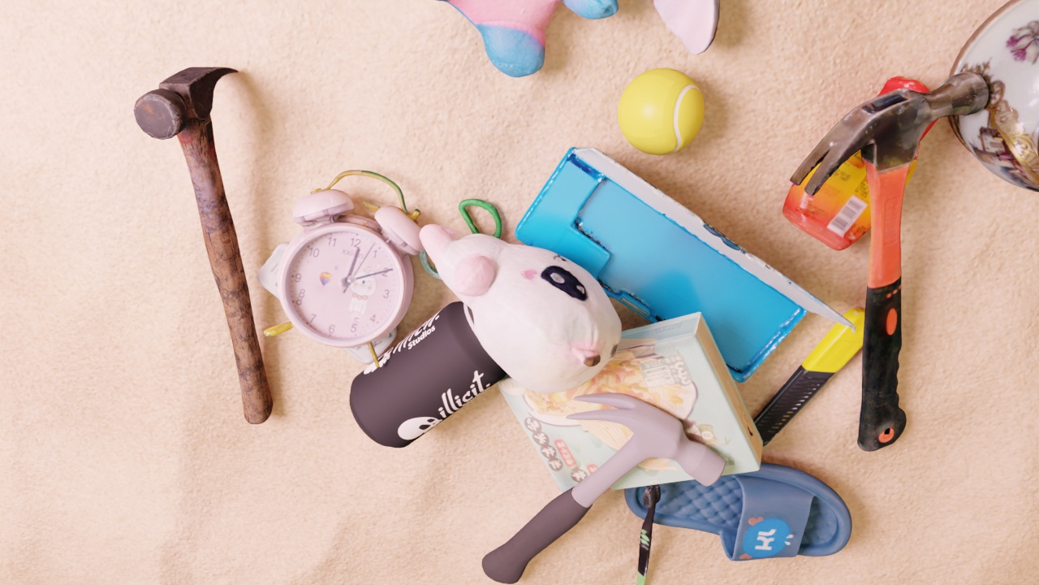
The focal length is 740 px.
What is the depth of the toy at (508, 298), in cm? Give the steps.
Edges: (437, 224), (538, 392)
Real size ~ 15.5 cm
Size in the image = sqrt((538 - 437)**2 + (392 - 224)**2) = 196 px
Depth = focal length * real size / size in the image = 740 * 15.5 / 196 = 58.5 cm
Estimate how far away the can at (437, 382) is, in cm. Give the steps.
Edges: (357, 424), (478, 340)
Real size ~ 13.2 cm
Size in the image = sqrt((478 - 357)**2 + (424 - 340)**2) = 147 px
Depth = focal length * real size / size in the image = 740 * 13.2 / 147 = 66.4 cm
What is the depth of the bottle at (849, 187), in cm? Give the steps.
Edges: (928, 88), (801, 230)
Real size ~ 14.9 cm
Size in the image = sqrt((928 - 801)**2 + (230 - 88)**2) = 191 px
Depth = focal length * real size / size in the image = 740 * 14.9 / 191 = 57.7 cm
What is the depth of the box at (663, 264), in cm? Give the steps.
Edges: (579, 148), (845, 324)
Real size ~ 25.5 cm
Size in the image = sqrt((845 - 579)**2 + (324 - 148)**2) = 319 px
Depth = focal length * real size / size in the image = 740 * 25.5 / 319 = 59.2 cm
